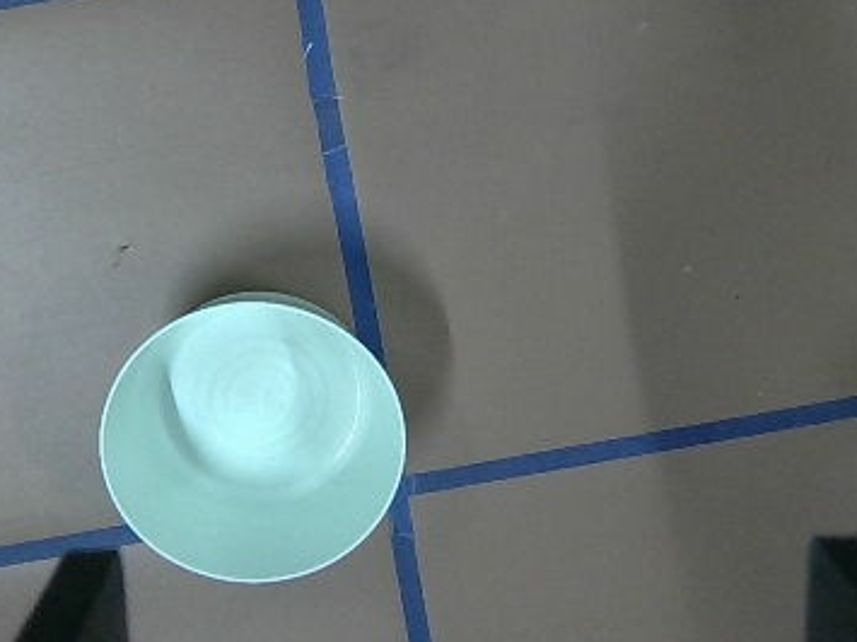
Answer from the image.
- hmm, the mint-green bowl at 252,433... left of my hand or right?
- Left
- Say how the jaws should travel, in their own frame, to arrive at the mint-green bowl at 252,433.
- Left 0.066 metres, down 0.092 metres, forward 0.312 metres
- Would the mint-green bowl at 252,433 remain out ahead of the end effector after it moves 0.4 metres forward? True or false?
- False
